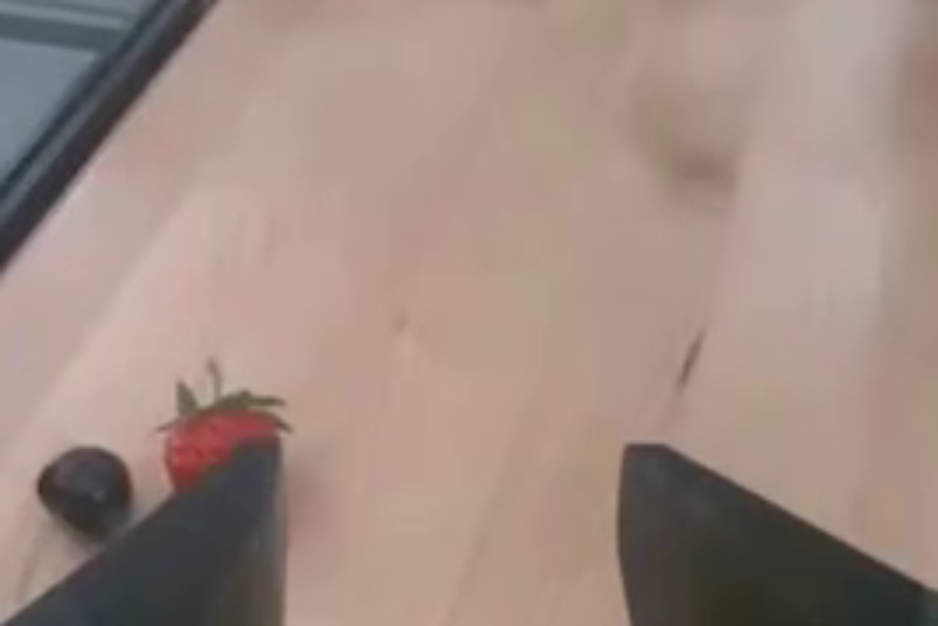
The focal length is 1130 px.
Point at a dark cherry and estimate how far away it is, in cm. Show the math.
Position in the image: (85, 480)
Edge pixels: (60, 521), (122, 460)
Size in pixels = sqrt((122 - 60)**2 + (521 - 460)**2) = 87 px
Physical size ~ 2.4 cm
Distance = focal length * physical size / size in pixels = 1130 * 2.4 / 87 = 31.2 cm
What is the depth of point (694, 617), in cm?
8.8
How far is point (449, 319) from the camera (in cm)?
36.5
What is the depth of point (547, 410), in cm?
33.5
